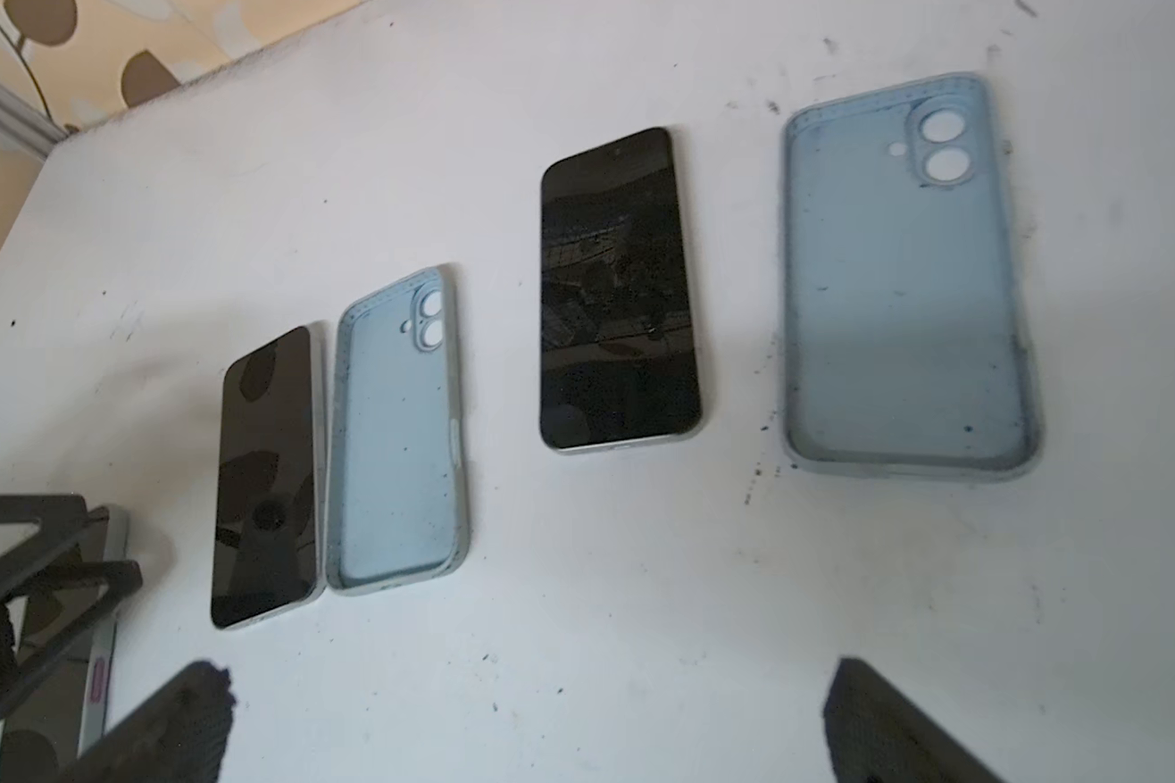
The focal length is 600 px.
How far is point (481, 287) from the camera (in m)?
0.317
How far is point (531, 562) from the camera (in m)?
0.245
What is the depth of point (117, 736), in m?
0.073
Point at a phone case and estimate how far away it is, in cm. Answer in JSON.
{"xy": [910, 366], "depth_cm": 20.9}
